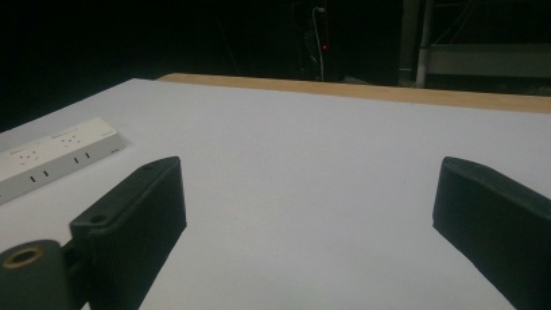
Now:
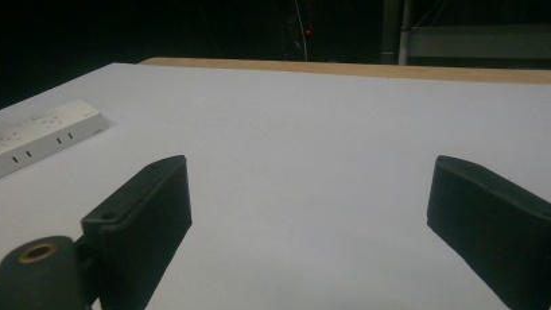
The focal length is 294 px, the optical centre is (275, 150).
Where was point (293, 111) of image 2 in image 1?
[311, 136]
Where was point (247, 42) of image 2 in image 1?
[264, 57]
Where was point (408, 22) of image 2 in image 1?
[427, 39]
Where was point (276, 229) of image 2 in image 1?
[294, 272]
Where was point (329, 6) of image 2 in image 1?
[346, 22]
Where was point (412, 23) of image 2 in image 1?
[431, 40]
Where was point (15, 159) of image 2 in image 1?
[33, 179]
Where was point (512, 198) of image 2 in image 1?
on the gripper
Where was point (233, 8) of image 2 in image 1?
[251, 24]
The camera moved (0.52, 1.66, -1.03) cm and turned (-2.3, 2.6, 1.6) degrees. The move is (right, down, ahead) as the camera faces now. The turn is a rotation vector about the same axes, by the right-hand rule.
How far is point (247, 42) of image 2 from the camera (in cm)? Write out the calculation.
Match in image 1: (264, 57)
Lens distortion: small
Without the rotation = (264, 57) rotated by (2.3, -2.6, -1.6) degrees = (248, 44)
Disparity in y = 44 - 42 = 2 px, too small to triangulate
Estimated depth ≈ 172.1 cm
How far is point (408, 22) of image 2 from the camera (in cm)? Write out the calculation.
Match in image 1: (427, 39)
Lens distortion: small
Without the rotation = (427, 39) rotated by (2.3, -2.6, -1.6) degrees = (409, 24)
Disparity in y = 24 - 22 = 2 px, too small to triangulate
Estimated depth ≈ 165.2 cm
